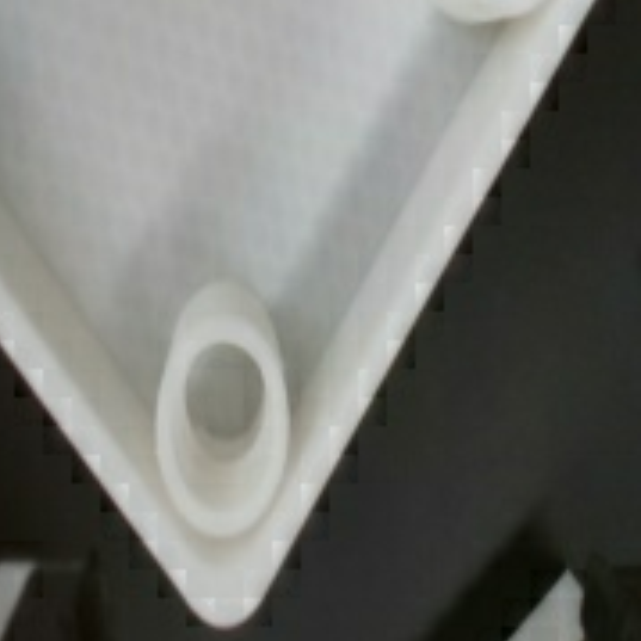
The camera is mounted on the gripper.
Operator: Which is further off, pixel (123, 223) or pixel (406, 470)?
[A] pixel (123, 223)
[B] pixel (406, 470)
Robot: [B] pixel (406, 470)
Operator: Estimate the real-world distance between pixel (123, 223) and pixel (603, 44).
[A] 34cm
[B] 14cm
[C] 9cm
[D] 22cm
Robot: [B] 14cm
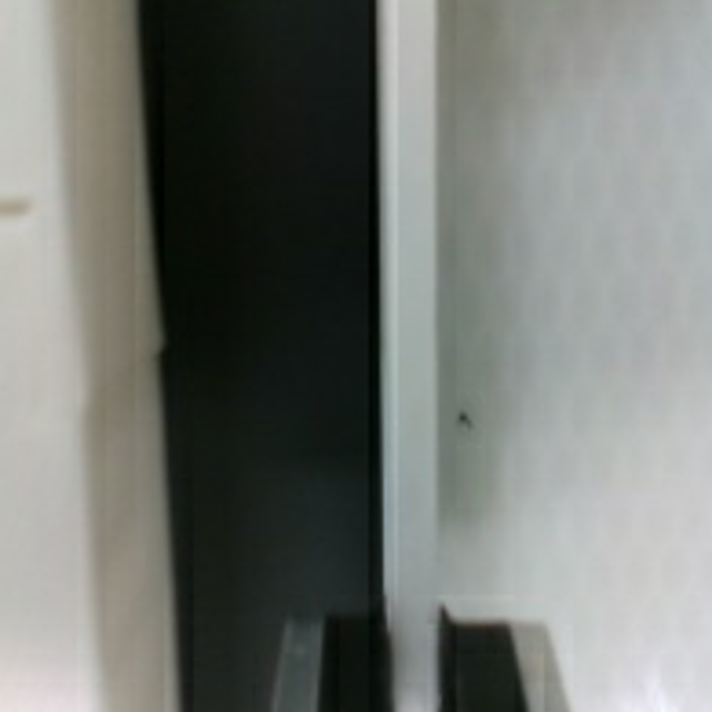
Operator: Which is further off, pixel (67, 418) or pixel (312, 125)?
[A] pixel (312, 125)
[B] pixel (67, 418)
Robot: [A] pixel (312, 125)
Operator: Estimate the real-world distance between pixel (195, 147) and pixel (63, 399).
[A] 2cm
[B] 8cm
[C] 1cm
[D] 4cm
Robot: [D] 4cm
